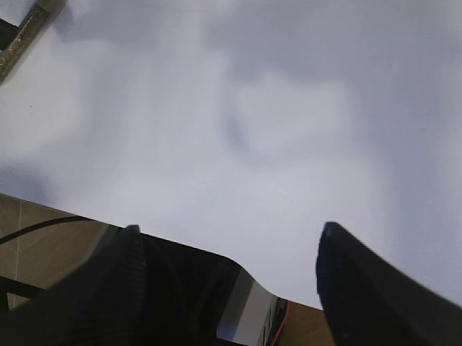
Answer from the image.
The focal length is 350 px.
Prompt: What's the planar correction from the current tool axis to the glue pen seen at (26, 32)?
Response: Shift 7 in to the left and 2 in up.

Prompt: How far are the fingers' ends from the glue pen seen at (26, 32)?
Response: Looks like 12 in.

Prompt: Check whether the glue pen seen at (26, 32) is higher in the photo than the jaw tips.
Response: Yes.

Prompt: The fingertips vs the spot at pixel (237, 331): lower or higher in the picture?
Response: In the picture, the fingertips appear higher than the spot at pixel (237, 331).

